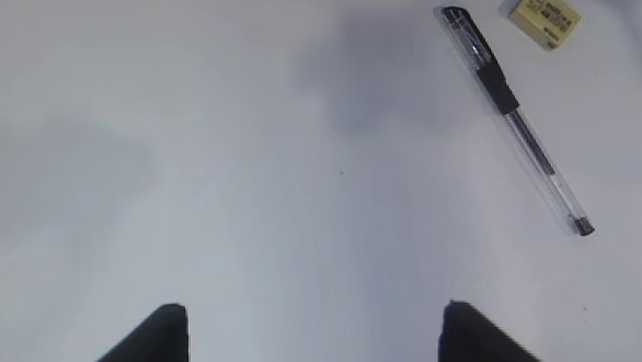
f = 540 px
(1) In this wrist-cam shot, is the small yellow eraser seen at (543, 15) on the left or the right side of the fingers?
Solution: For the small yellow eraser seen at (543, 15), it's right.
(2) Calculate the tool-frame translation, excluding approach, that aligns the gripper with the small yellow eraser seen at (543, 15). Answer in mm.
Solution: The alignment correction needed for the small yellow eraser seen at (543, 15) in the end effector's frame is 128 mm right and 60 mm up.
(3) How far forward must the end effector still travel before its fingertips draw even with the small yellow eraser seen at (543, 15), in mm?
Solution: Estimated 216 mm.
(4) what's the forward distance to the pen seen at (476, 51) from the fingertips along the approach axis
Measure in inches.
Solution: 8.3 in ahead.
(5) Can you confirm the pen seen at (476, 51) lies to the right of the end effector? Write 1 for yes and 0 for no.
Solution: 1
